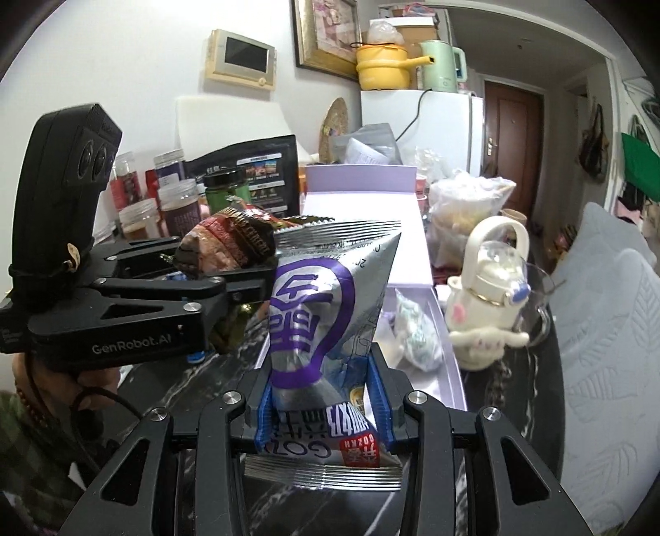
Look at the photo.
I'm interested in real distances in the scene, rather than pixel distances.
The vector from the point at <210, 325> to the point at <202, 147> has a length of 533 millimetres.
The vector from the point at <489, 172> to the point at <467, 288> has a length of 3763 millimetres.
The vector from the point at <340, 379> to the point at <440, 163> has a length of 772 millimetres.
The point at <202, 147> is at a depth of 459 millimetres.
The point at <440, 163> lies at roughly 657 millimetres from the camera.
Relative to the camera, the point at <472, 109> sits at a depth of 673 millimetres.
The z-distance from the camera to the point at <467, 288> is 251 millimetres.
